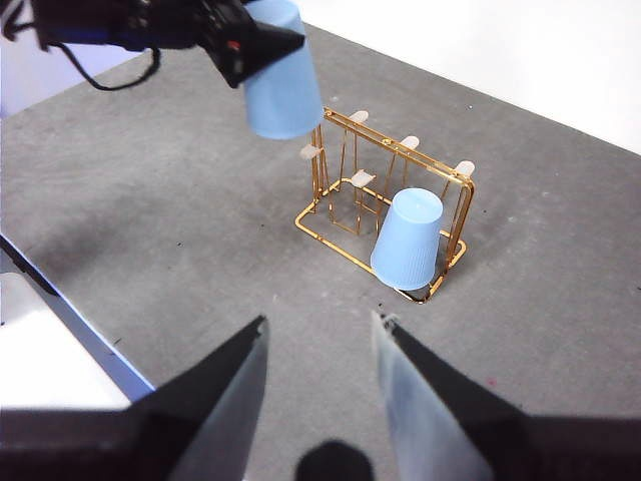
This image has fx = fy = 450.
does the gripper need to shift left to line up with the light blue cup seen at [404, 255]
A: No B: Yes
A
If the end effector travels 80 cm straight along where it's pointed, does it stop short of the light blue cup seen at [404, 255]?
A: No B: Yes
A
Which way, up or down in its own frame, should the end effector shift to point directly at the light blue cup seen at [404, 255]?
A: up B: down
B
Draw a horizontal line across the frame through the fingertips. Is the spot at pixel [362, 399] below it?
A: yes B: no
A
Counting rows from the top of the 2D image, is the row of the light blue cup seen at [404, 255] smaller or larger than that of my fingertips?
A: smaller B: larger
A
